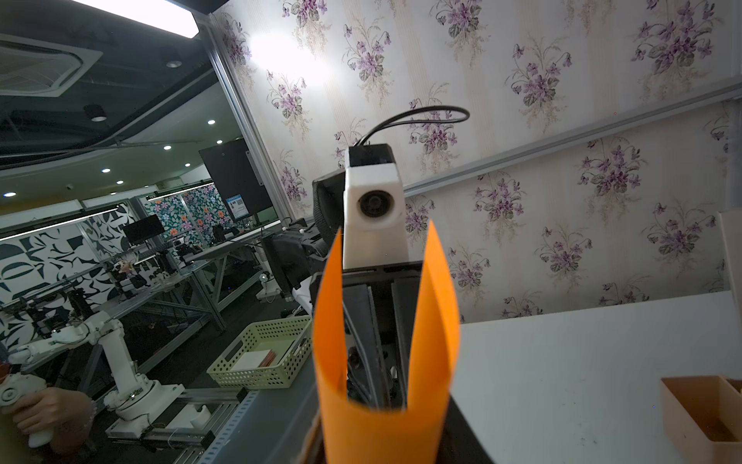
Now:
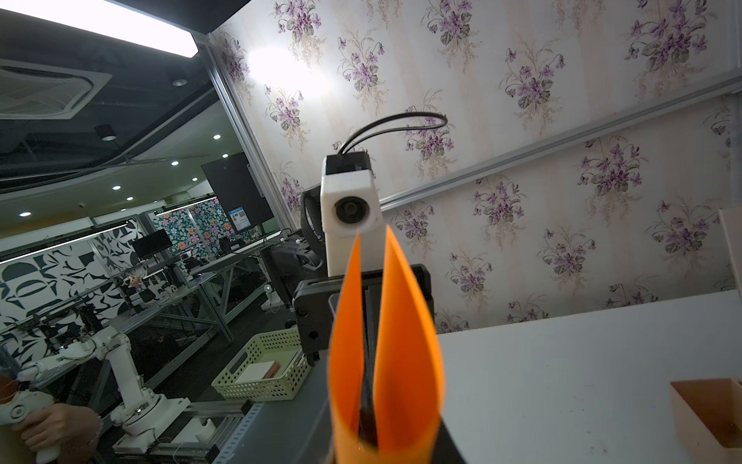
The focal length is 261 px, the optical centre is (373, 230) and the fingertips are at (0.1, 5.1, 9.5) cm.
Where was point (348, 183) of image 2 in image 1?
[374, 177]
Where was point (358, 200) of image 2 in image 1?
[383, 193]
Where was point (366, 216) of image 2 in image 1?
[390, 210]
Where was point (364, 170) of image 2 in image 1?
[389, 163]
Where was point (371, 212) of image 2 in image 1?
[396, 207]
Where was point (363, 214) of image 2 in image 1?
[387, 208]
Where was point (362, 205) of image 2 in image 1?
[387, 199]
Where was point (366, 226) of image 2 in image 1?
[390, 220]
